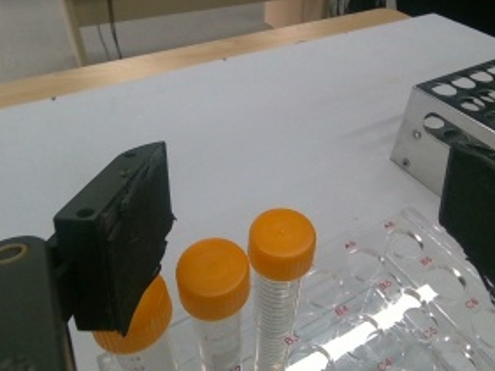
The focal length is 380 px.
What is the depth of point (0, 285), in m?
0.054
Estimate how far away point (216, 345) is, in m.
0.116
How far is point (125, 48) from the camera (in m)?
2.015
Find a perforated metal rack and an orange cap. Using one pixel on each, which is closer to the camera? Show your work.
Perforated metal rack: at (473, 106), depth ~ 27.6 cm
Orange cap: at (281, 234), depth ~ 11.4 cm
Compare the depths: 11.4 < 27.6
Answer: orange cap
